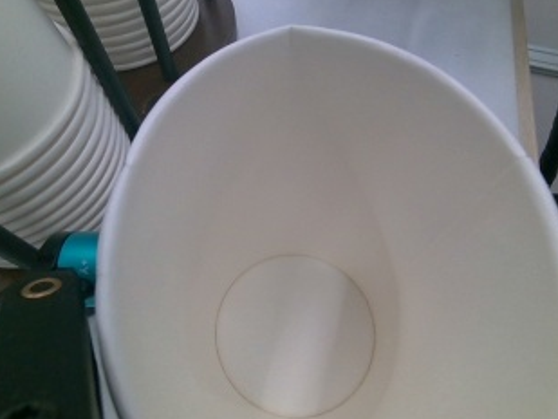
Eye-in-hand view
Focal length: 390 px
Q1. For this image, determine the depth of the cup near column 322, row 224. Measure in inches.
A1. approximately 5.0 in

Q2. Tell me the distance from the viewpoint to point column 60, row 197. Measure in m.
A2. approximately 0.118 m

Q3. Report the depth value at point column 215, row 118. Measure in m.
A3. approximately 0.086 m

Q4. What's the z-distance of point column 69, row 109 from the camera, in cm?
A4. approximately 11.1 cm

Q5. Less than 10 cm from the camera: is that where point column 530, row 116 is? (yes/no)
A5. no

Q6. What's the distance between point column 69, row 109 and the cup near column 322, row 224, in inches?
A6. approximately 3.3 in

